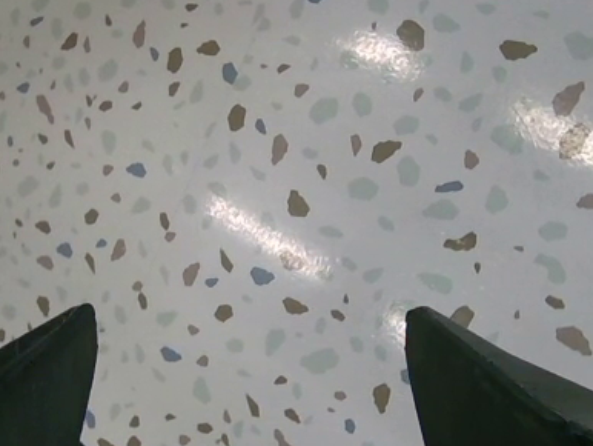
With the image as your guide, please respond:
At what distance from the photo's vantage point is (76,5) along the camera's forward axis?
49.3 cm

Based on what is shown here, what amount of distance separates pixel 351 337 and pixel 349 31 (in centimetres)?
19.8

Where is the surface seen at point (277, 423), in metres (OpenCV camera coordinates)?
(-0.014, 0.142, 0.422)

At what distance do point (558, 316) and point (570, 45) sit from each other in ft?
0.489

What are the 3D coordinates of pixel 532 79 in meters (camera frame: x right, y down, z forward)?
(0.132, -0.080, 0.351)

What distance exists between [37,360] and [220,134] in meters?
0.344

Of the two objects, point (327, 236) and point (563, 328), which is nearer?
point (563, 328)

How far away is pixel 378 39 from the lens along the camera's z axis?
1.271 feet

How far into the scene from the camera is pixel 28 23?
0.518 metres

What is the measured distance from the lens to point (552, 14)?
346mm

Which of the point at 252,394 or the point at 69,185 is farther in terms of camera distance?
the point at 69,185

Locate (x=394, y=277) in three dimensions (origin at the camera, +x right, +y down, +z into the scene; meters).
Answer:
(0.061, 0.035, 0.386)

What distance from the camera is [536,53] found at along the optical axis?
1.147 ft

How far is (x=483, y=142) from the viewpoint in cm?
36.3

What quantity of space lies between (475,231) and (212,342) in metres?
0.203

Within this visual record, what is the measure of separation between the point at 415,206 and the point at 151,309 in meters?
0.220

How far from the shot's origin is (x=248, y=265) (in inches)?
16.91

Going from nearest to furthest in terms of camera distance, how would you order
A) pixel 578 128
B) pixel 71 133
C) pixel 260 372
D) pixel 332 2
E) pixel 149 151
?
pixel 578 128, pixel 332 2, pixel 260 372, pixel 149 151, pixel 71 133

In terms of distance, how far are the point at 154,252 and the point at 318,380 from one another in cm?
16.1

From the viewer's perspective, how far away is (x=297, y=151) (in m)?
0.412

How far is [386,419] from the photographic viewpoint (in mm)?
389

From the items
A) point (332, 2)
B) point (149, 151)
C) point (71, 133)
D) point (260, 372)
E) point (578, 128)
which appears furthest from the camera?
point (71, 133)

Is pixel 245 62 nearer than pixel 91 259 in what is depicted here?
Yes
